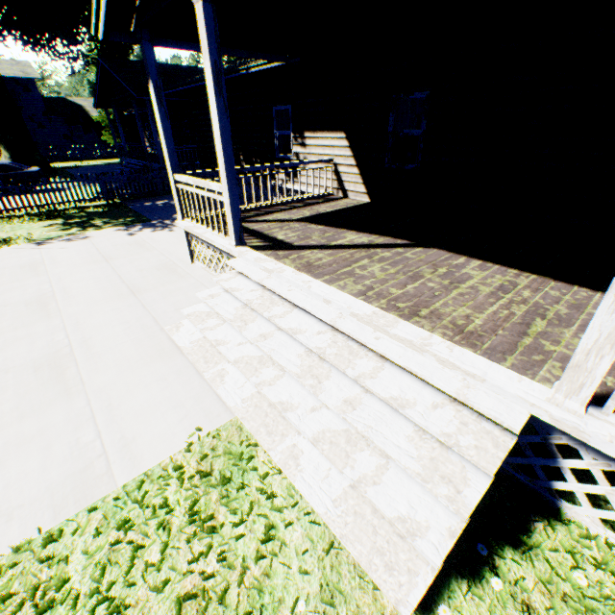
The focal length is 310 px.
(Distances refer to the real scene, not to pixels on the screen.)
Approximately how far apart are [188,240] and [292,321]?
15.7ft

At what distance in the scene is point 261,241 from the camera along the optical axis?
6.04 metres

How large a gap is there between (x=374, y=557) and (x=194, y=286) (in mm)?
5695

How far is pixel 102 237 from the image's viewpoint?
9.72 meters

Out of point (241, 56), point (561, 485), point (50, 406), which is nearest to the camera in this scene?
point (561, 485)

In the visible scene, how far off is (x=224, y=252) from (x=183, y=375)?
9.36 ft

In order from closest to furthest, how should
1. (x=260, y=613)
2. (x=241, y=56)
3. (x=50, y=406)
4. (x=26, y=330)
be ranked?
(x=260, y=613) < (x=50, y=406) < (x=26, y=330) < (x=241, y=56)

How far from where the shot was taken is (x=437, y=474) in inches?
93.7

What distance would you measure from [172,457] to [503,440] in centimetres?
305

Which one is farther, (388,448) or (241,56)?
(241,56)

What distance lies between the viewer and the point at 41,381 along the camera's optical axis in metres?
4.16

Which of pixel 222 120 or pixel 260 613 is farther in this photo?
pixel 222 120

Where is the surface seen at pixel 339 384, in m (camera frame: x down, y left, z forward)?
(0.81, -0.34, 3.22)

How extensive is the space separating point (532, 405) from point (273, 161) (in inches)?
463

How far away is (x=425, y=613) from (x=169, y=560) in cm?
192

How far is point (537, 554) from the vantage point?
240 centimetres

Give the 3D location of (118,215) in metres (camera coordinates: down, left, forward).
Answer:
(-3.65, 7.51, 12.23)

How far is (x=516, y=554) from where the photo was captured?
2.40 meters

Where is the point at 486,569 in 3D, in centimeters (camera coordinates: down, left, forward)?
(198, -136, 233)

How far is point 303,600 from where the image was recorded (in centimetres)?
216

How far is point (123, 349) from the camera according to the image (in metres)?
4.75

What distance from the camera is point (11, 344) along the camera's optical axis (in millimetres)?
4902

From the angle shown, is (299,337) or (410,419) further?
(299,337)
